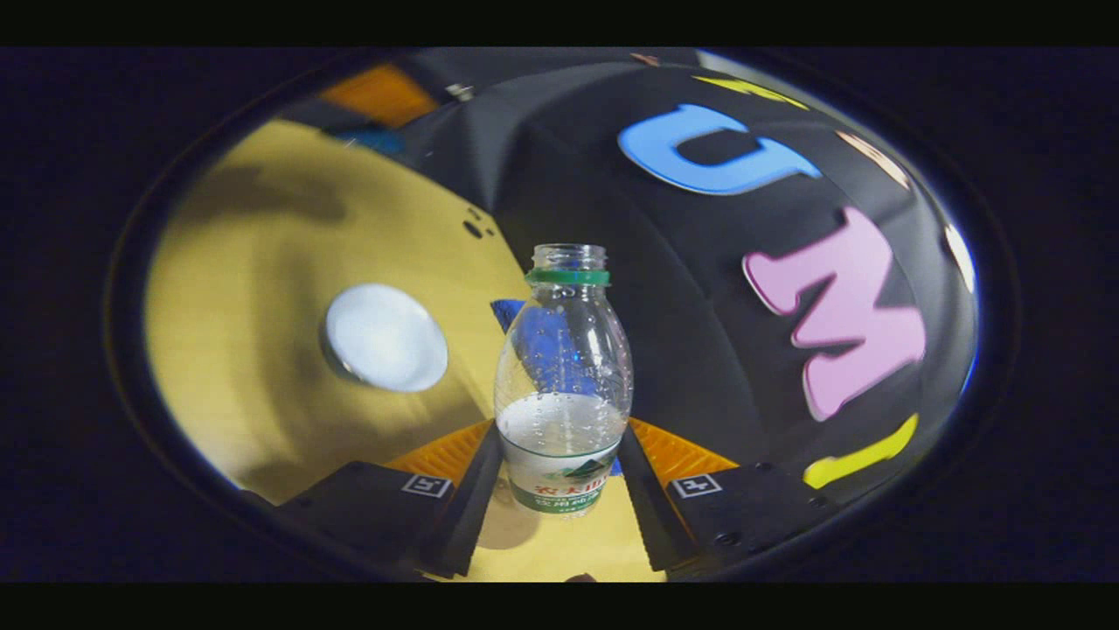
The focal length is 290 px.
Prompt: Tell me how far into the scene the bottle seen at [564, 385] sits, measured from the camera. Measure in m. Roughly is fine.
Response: Estimated at 0.11 m.

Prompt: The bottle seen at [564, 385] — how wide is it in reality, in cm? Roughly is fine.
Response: I'd say 6 cm.

